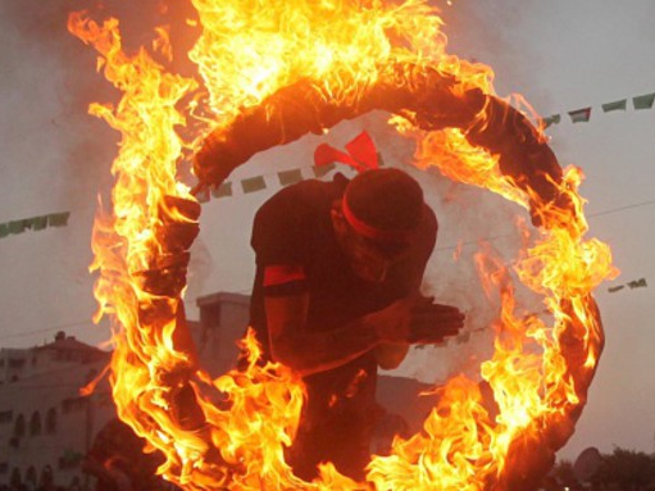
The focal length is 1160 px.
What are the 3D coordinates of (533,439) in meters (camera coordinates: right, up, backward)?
(0.92, -0.86, -5.18)

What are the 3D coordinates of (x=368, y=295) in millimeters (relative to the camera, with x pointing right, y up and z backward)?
(193, -235, -5482)

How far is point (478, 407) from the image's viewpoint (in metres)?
5.58

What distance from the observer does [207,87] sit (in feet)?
19.1

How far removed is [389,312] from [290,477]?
84 centimetres

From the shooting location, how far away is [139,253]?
5.11m

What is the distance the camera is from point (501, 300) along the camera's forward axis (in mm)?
5730

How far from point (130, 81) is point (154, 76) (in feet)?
0.42

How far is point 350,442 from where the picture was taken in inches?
211

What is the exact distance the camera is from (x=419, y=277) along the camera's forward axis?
18.8ft

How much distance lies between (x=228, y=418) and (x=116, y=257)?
36.4 inches

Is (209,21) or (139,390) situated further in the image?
(209,21)

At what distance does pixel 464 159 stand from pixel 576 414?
1.49 m

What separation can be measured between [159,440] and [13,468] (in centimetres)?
6719

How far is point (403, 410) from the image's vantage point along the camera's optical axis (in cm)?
687

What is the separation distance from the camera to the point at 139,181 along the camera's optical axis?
5408 mm

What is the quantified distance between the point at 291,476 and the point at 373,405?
0.63m

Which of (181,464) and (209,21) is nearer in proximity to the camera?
(181,464)

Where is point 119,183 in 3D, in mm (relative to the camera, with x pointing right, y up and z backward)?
(-968, 287, -5441)

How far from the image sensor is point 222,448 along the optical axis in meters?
5.01
